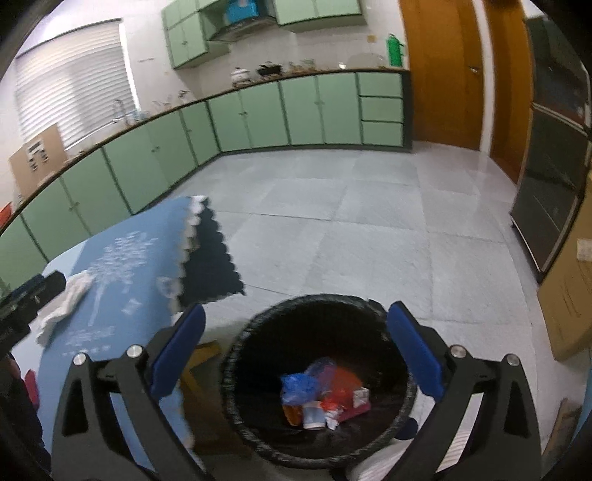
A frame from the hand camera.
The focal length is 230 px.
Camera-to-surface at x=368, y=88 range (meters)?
1.51
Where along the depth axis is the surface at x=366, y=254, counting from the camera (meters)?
0.93
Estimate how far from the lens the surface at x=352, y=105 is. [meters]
1.67
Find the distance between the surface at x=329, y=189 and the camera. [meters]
1.40
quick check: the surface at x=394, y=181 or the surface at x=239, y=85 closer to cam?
surface at x=394, y=181
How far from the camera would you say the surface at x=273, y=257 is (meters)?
1.01
